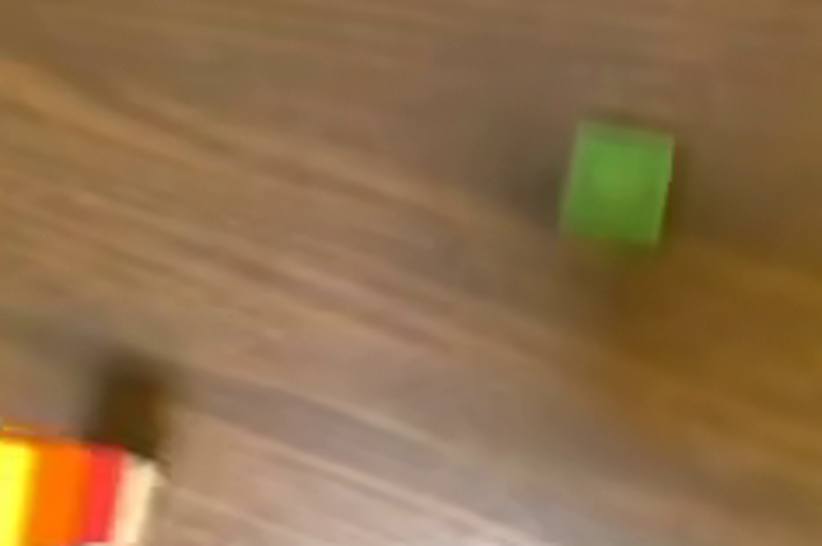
- Any idea how wide the green cube at pixel (x=617, y=183) is? (in centimeters) No need to be exact.
- About 3 centimeters.
- What's the camera's distance to the green cube at pixel (x=617, y=183)? (in centimeters) No need to be exact.
- The depth is 33 centimeters.
- Camera-to-orange cube at pixel (x=26, y=498) range? (in centimeters) No need to be exact.
- It's 28 centimeters away.
